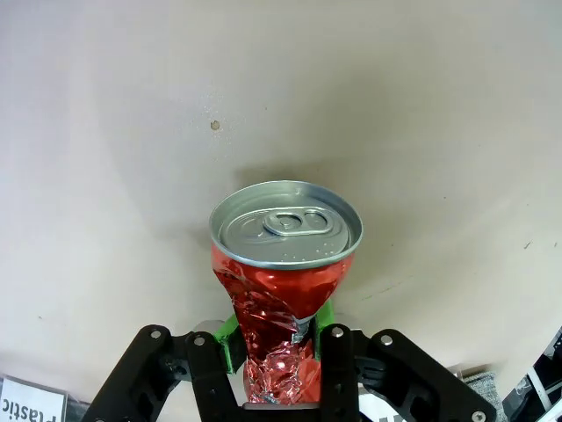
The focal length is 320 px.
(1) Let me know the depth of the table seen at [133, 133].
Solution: Estimated at 12.0 cm.
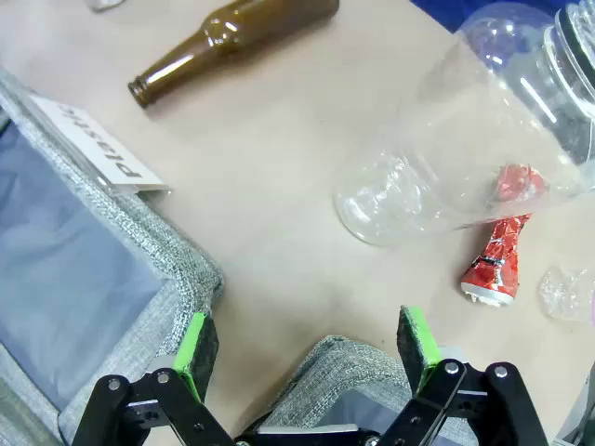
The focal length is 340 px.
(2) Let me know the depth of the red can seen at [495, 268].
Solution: Estimated at 23.7 cm.
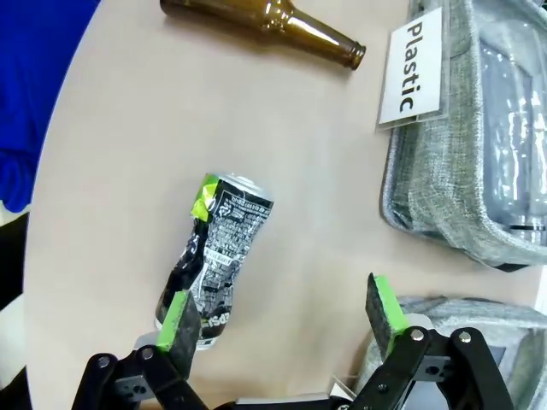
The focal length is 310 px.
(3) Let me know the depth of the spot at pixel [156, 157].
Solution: Estimated at 26.0 cm.
